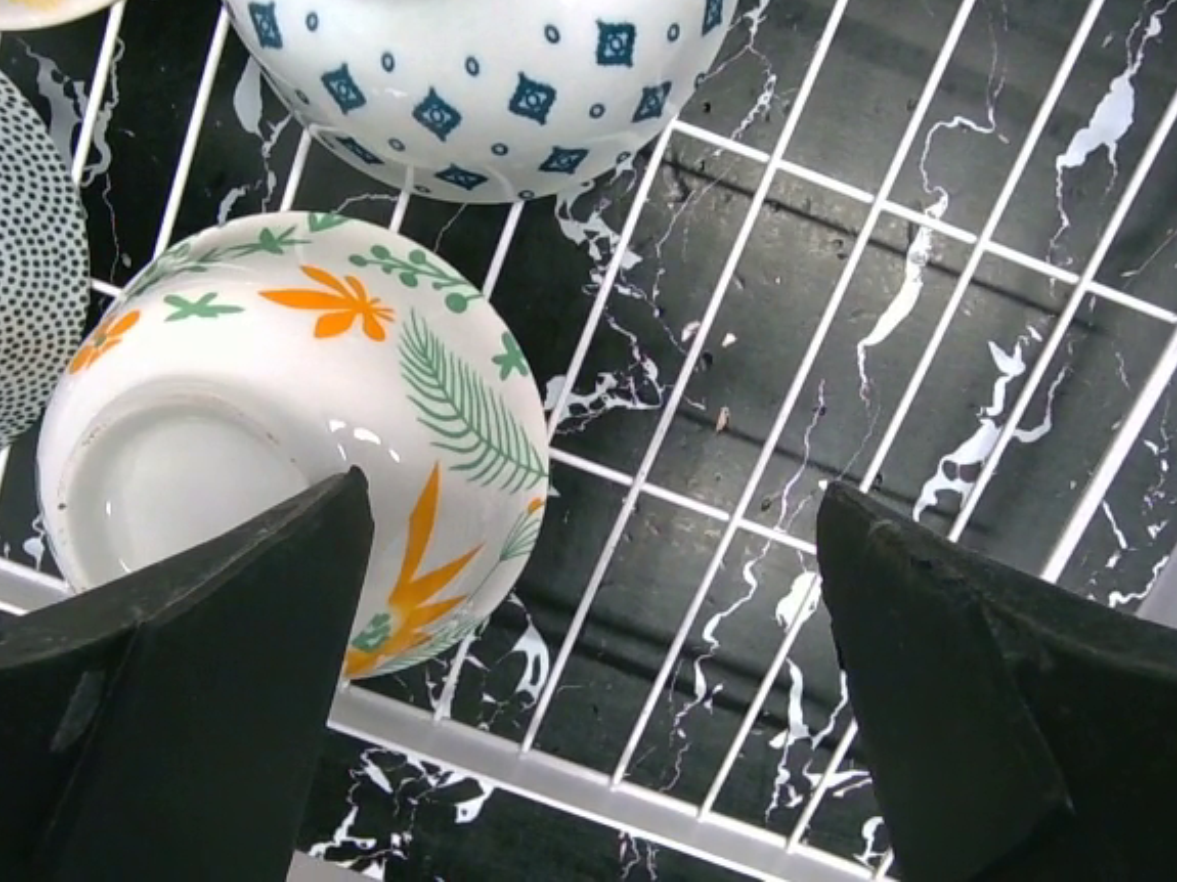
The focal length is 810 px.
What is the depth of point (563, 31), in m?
0.141
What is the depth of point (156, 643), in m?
0.080
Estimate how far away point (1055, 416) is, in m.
0.236
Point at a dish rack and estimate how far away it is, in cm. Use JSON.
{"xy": [430, 733], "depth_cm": 21.1}
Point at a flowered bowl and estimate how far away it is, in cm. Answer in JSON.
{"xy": [293, 348], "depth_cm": 14.8}
